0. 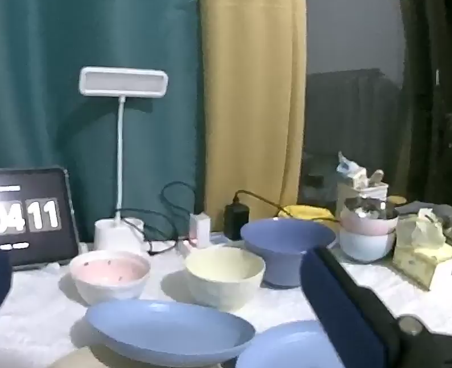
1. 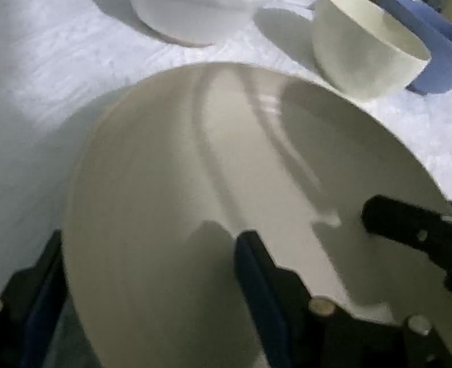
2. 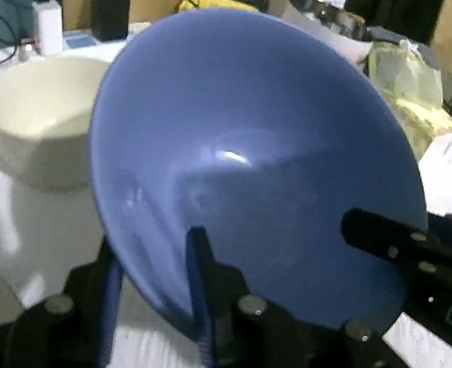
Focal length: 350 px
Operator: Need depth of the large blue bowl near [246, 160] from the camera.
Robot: 21.4 cm
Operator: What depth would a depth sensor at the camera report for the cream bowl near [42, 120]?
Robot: 27.2 cm
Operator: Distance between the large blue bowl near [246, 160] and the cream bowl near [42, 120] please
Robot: 18.6 cm
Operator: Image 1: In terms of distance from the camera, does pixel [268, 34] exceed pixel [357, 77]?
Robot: Yes
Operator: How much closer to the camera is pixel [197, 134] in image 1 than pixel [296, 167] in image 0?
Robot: 61.5 cm
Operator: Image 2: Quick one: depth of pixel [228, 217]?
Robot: 20.0 cm
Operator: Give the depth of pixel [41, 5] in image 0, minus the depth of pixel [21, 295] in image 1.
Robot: 46.3 cm
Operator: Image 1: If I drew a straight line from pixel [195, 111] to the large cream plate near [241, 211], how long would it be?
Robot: 5.2 cm
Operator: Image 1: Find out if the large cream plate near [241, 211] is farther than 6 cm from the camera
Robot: Yes
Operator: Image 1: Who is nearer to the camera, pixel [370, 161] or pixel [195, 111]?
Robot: Pixel [195, 111]
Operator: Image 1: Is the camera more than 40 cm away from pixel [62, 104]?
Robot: No
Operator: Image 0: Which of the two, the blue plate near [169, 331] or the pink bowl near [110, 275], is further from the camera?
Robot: The pink bowl
